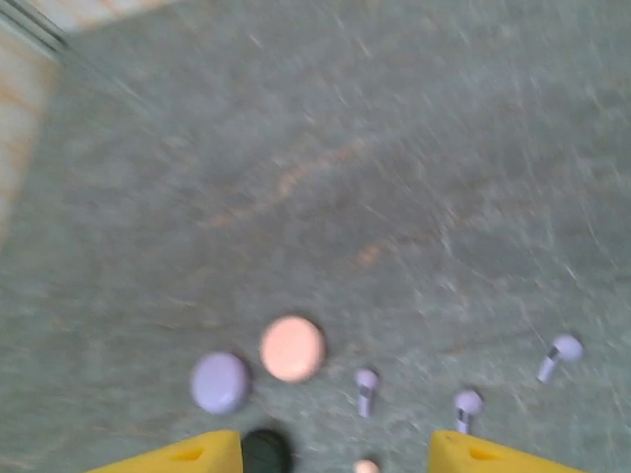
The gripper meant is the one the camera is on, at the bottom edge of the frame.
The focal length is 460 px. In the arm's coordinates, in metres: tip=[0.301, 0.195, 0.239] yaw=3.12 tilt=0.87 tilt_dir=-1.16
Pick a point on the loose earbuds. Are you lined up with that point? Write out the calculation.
Loose earbuds: pixel (467, 404)
Going straight down, the gripper lands at: (496, 433)
Error right in the picture ≈ -0.014 m
Error up in the picture ≈ 0.018 m
Picture right, in the arm's axes = (cos(yaw), sin(yaw)) = (cos(3.12), sin(3.12)) = (-1.000, 0.022)
Picture up, in the arm's axes = (-sin(yaw), cos(yaw)) = (-0.022, -1.000)
Move = error right * picture right + error up * picture up = -0.014 * (-1.000, 0.022) + 0.018 * (-0.022, -1.000) = (0.014, -0.018) m
New position = tip + move = (0.301, 0.195) + (0.014, -0.018) = (0.315, 0.177) m
Distance to move = sqrt(0.014^2 + (-0.018)^2) = 0.023 m
Lined up (within 0.02 m)? 0.023 >= 0.02, so no
